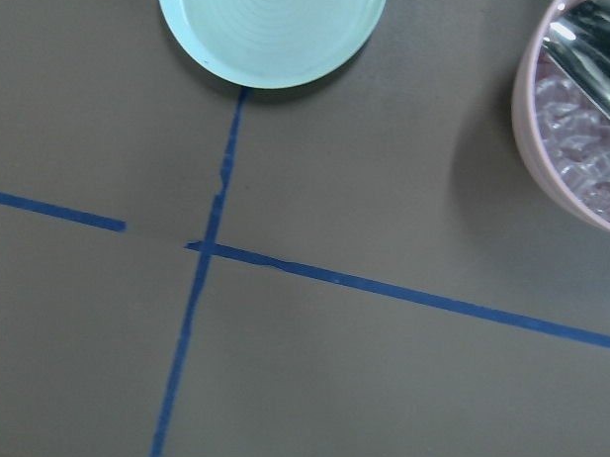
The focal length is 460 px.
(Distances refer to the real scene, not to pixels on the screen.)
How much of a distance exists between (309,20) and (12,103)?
0.264 m

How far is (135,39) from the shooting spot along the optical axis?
1.271 ft

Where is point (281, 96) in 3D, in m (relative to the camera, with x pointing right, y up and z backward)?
(-0.020, 0.111, -0.386)

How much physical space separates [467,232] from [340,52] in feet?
0.597

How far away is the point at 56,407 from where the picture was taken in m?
0.394

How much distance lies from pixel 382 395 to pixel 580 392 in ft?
0.547

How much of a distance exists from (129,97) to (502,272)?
13.73 inches

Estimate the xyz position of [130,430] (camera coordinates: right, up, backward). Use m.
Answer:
(-0.151, -0.174, -0.392)

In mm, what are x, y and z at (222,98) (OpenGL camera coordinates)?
(-69, 110, -387)

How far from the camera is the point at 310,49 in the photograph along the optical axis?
378 millimetres

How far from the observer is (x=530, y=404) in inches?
15.18

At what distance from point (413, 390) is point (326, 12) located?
1.066 ft

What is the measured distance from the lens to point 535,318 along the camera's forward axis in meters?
0.384

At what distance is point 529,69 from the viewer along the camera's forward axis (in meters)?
0.287

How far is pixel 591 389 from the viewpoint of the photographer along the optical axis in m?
0.384

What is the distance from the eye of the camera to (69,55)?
15.31 inches

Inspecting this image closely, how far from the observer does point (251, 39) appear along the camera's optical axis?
0.381m

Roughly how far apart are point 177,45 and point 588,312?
1.354ft
